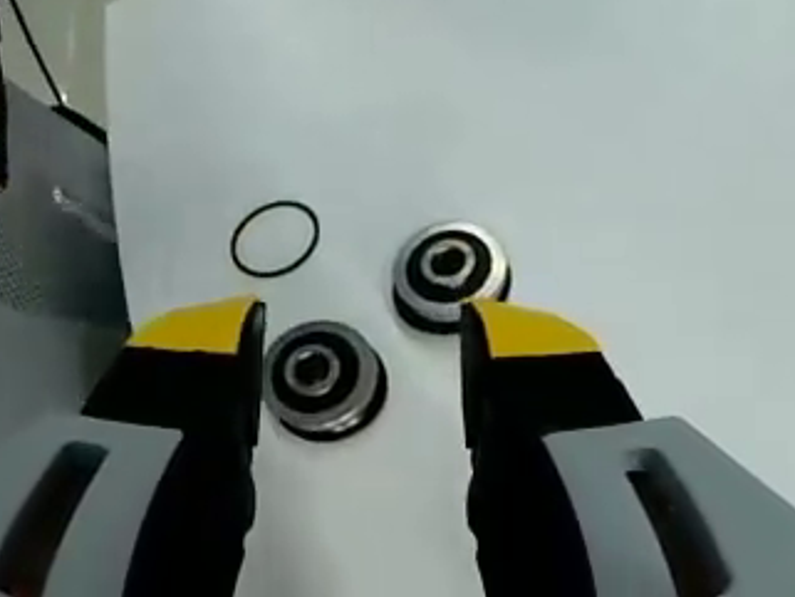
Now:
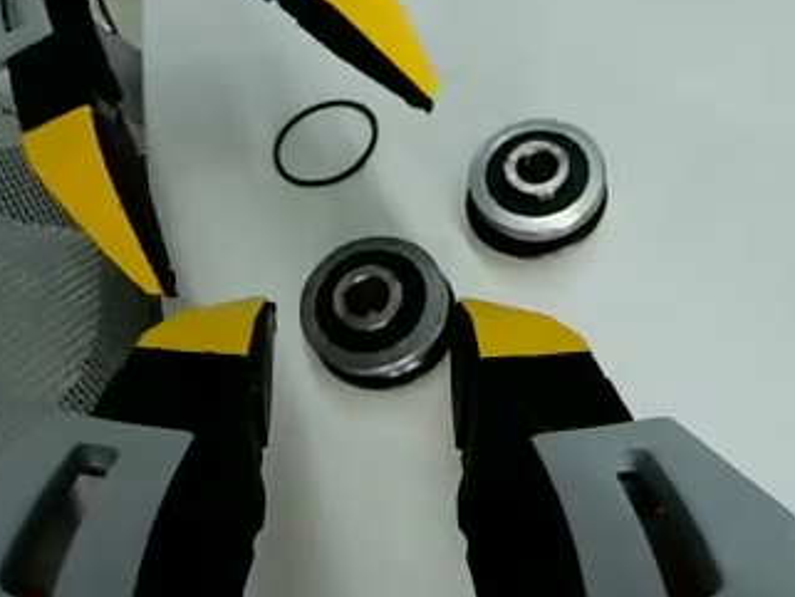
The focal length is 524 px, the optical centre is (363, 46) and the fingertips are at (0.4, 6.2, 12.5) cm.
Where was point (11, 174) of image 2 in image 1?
[0, 261]
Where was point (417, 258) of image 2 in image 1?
[352, 338]
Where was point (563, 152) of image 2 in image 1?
[470, 248]
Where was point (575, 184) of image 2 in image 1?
[481, 274]
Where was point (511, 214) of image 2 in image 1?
[428, 301]
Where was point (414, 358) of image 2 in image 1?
[354, 415]
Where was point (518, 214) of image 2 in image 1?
[434, 301]
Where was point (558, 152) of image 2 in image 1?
[466, 249]
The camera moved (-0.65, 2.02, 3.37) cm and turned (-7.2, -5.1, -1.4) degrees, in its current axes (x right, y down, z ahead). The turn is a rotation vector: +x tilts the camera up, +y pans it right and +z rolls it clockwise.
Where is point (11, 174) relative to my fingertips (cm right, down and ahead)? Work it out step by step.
Match in image 1: (0, 261)
Lens distortion: too large to triangulate
Depth ≈ 19.5 cm
Right of the camera ≈ -16.1 cm
Down from the camera ≈ 5.9 cm
From the fingertips = (right, down, depth) - fingertips = (-16.1, 5.9, 19.5) - (0.4, 6.2, 12.5) = (-16.5, -0.3, 7.0) cm
If I closed now, would that point be between the fingertips? no
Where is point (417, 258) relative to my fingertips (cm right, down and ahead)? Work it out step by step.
Match in image 1: (352, 338)
Lens distortion: too large to triangulate
Depth ≈ 13.6 cm
Right of the camera ≈ 1.5 cm
Down from the camera ≈ 5.9 cm
From the fingertips = (right, down, depth) - fingertips = (1.5, 5.9, 13.6) - (0.4, 6.2, 12.5) = (1.1, -0.3, 1.1) cm
If I closed now, would that point be between the fingertips? maybe
